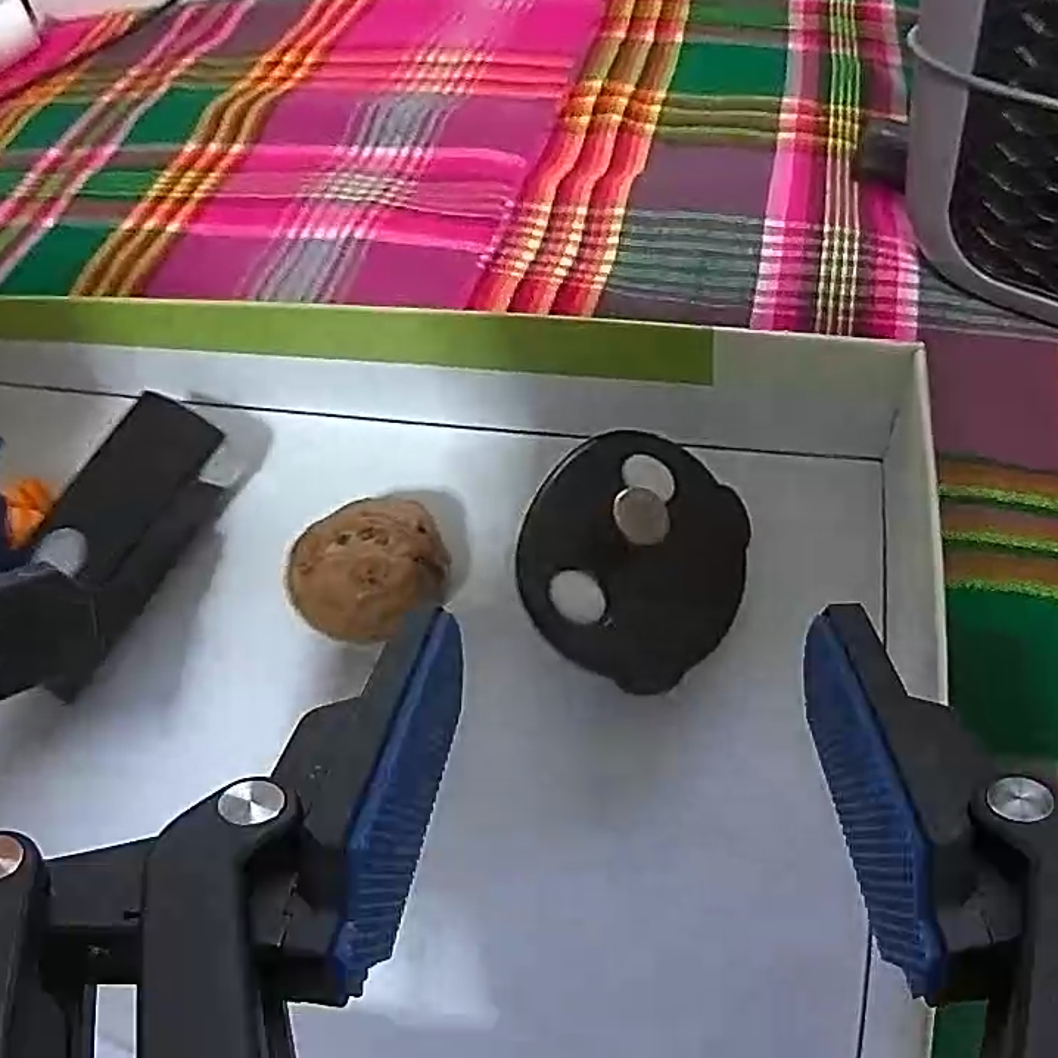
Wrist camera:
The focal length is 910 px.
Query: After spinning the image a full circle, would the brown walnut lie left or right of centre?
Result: left
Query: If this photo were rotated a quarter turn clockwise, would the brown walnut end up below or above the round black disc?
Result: above
